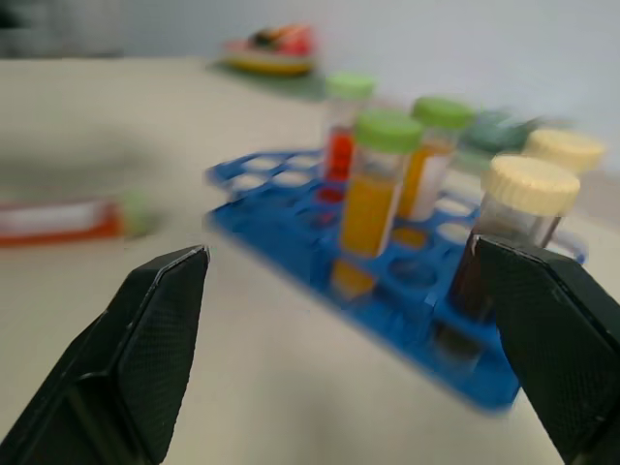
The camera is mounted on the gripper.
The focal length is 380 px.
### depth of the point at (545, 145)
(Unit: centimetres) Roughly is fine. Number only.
20

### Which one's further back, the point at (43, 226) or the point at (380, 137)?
point at (43, 226)

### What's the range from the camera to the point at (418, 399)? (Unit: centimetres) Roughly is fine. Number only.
20

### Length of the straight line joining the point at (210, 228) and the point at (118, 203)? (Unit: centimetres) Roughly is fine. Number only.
7

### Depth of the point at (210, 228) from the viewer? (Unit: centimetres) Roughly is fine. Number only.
31

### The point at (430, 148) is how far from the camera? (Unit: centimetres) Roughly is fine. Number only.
24

